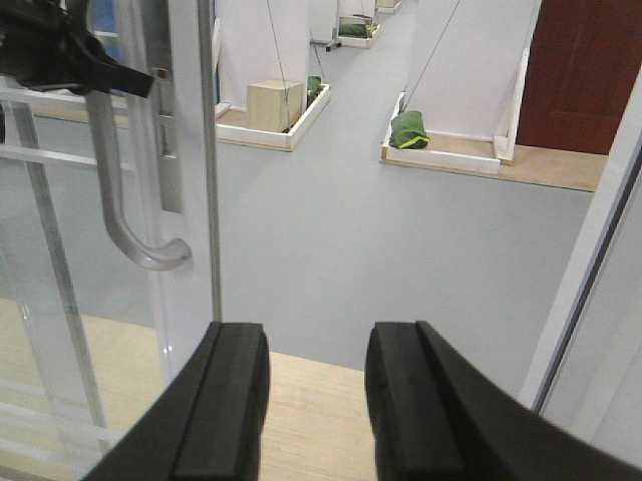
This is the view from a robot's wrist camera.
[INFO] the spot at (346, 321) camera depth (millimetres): 1605
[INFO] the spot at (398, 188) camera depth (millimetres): 2441
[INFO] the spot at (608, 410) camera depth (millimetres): 559
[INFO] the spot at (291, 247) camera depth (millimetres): 1961
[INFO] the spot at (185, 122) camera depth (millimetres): 447
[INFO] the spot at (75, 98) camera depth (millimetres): 478
